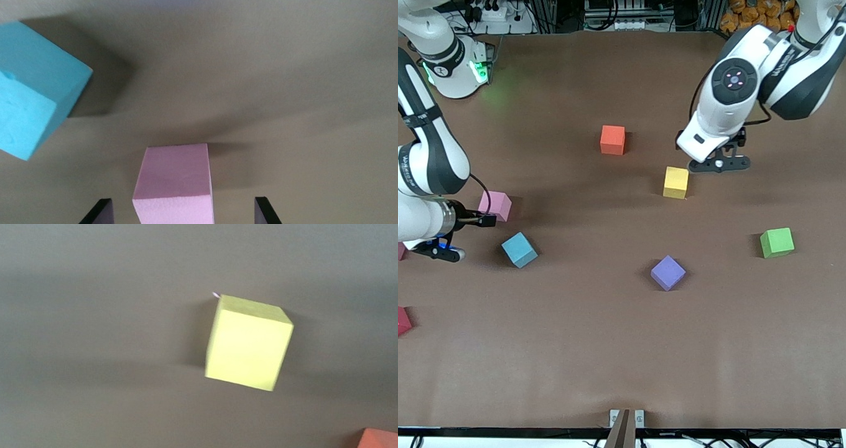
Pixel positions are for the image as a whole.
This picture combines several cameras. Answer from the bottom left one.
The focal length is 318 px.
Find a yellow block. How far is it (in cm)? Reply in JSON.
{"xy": [247, 341], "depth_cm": 26.0}
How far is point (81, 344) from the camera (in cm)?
34.3
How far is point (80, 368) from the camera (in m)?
0.353
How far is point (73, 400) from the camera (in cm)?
37.0
